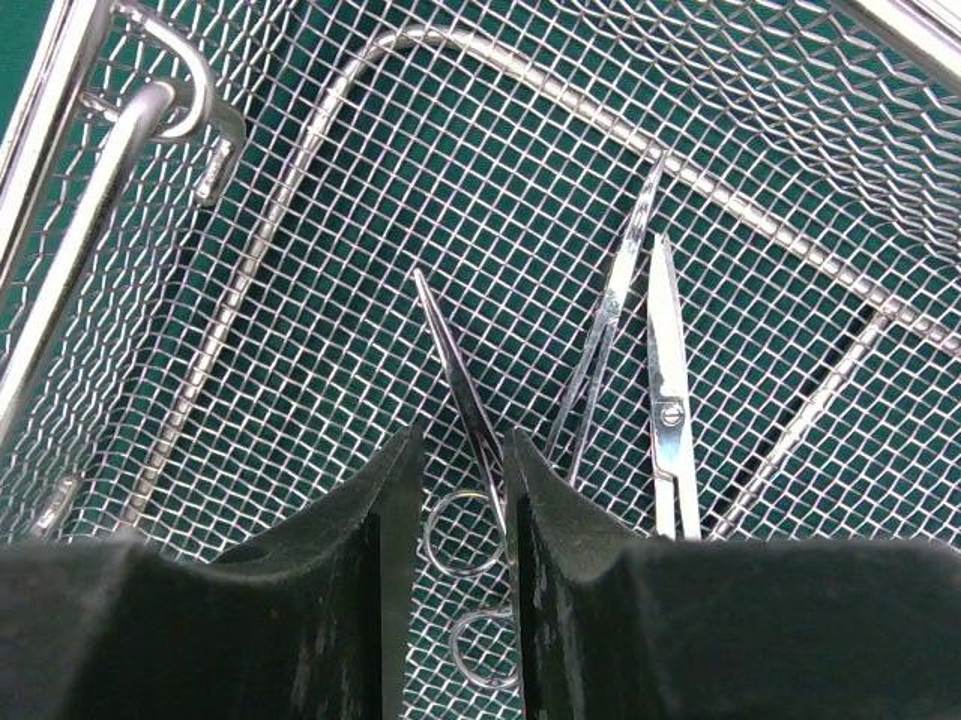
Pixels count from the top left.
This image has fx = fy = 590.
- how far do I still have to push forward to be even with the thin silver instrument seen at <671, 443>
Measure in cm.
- 0.6 centimetres
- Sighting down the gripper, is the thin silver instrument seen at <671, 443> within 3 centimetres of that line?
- no
